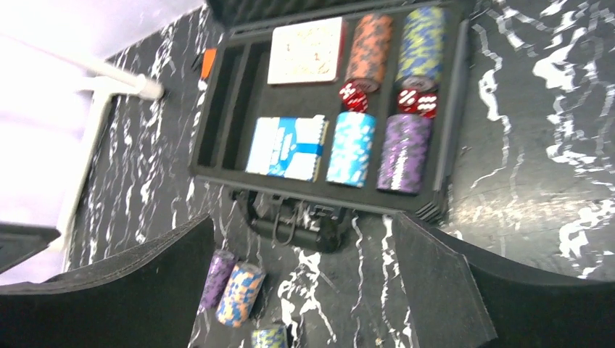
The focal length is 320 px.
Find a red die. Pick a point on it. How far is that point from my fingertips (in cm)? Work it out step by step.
Where the fingertips would meet: pixel (304, 217), depth ~ 14.9 cm
Red die: pixel (428, 99), depth ~ 28.8 cm
Forward = object depth - fingertip depth = 28.8 - 14.9 = 13.9 cm
Right of the fingertips ~ 11.2 cm
Down from the fingertips ~ -9.0 cm
Straight-line distance = sqrt(forward**2 + right**2 + down**2) = sqrt(13.9**2 + 11.2**2 + (-9.0)**2) = 20.0 cm
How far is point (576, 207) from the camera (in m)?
0.255
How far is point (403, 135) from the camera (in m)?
0.272
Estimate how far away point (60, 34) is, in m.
0.680
